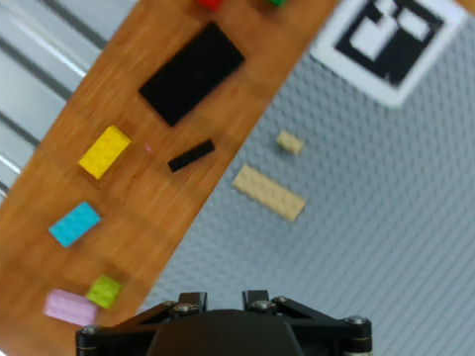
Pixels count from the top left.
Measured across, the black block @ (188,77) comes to 3.0 cm.
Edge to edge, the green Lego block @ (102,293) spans 1.8 cm.
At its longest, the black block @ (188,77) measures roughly 6.4 cm.
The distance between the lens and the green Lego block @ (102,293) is 31.0 cm.
